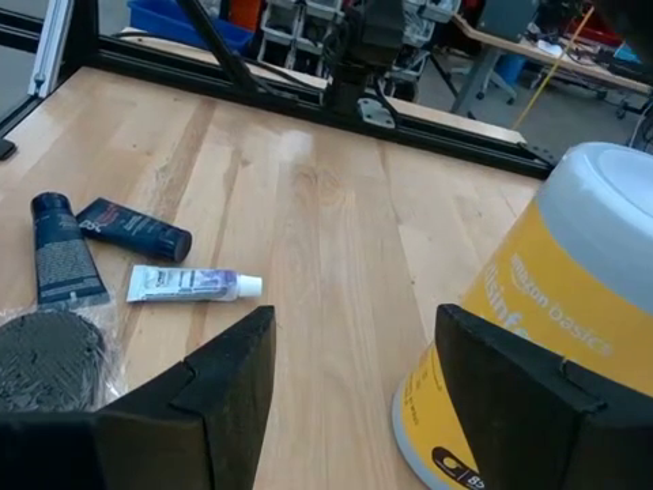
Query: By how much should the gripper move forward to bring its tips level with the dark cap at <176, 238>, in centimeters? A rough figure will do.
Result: approximately 24 centimeters
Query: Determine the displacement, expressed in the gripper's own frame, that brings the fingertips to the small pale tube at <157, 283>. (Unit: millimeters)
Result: 131 millimeters left / 90 millimeters down / 210 millimeters forward
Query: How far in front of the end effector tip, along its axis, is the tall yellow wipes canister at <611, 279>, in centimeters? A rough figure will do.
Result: approximately 6 centimeters
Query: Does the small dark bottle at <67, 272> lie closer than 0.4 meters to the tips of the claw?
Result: yes
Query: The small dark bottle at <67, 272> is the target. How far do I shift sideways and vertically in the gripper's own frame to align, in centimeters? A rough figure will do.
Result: 19 centimeters left / 7 centimeters down
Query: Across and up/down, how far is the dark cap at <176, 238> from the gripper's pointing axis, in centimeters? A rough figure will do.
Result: 12 centimeters left / 6 centimeters down
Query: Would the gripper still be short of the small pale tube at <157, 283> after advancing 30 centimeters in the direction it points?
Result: no
